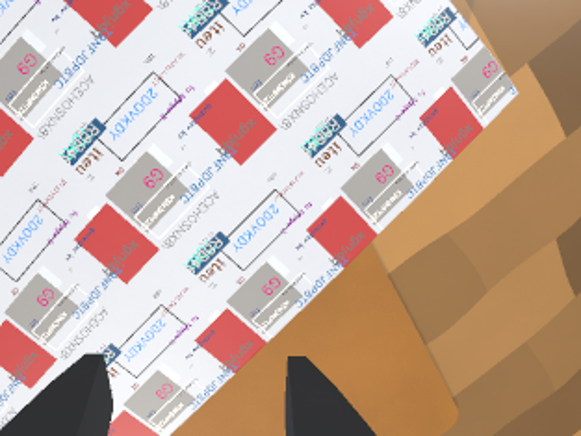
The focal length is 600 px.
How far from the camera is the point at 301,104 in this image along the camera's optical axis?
0.195m

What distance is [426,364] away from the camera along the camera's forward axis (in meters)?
0.292

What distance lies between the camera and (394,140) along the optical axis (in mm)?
204

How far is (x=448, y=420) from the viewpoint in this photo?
0.999ft

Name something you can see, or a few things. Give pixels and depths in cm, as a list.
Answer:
- box [138,128]: 18.5 cm

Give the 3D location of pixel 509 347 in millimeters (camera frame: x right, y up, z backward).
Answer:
(119, -67, -304)

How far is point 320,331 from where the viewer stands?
0.274 meters

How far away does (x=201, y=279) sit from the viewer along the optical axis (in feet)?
0.662

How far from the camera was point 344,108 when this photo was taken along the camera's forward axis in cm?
19.8

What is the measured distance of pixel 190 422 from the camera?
272 mm

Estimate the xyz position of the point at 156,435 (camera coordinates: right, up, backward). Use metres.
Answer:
(-0.050, -0.082, -0.213)
